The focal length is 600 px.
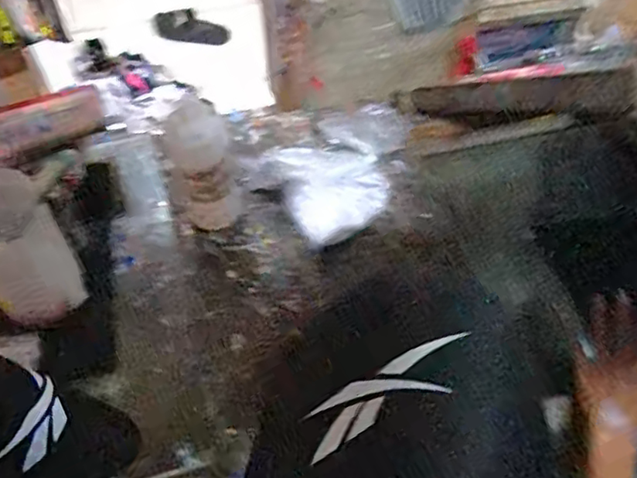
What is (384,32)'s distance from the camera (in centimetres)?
104.2

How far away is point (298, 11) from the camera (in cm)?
97.9

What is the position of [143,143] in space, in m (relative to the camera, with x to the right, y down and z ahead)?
(-0.300, -0.164, 1.035)

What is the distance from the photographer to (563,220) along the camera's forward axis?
43.26 inches

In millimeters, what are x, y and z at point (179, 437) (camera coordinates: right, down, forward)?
(-175, 251, 763)

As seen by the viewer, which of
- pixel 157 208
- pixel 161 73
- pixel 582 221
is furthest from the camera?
pixel 161 73

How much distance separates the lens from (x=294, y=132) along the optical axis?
1.04 m

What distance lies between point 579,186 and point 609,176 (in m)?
0.05

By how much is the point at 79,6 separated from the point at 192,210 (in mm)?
1365

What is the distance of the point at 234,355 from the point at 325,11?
56.3cm

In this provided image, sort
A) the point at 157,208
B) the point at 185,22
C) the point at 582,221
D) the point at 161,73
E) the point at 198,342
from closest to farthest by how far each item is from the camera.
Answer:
1. the point at 198,342
2. the point at 157,208
3. the point at 582,221
4. the point at 161,73
5. the point at 185,22

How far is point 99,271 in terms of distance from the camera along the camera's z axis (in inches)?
34.70

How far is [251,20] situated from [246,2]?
0.189 ft

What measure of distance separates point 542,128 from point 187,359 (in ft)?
2.49

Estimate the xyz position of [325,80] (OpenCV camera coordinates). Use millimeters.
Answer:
(12, -298, 1129)

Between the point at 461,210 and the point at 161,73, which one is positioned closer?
the point at 461,210

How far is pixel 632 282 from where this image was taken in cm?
103.4

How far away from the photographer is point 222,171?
0.85 m

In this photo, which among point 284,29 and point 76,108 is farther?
point 284,29

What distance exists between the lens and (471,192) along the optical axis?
1.16 metres

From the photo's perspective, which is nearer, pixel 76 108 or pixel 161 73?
pixel 76 108

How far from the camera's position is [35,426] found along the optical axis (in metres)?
0.47

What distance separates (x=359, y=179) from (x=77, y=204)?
43.2 cm
